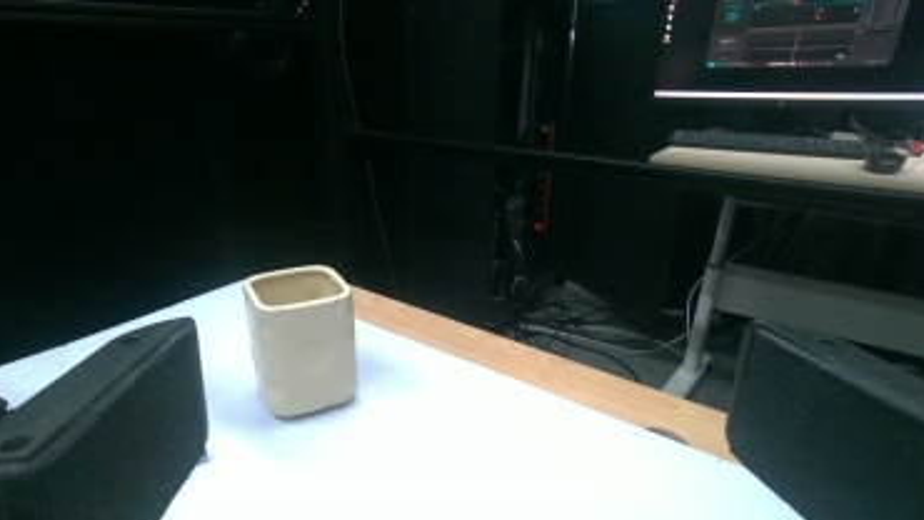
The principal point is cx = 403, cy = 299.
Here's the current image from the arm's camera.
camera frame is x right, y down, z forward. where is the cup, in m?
-0.083, 0.033, 0.435
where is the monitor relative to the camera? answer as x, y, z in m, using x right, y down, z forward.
0.982, -0.623, 1.311
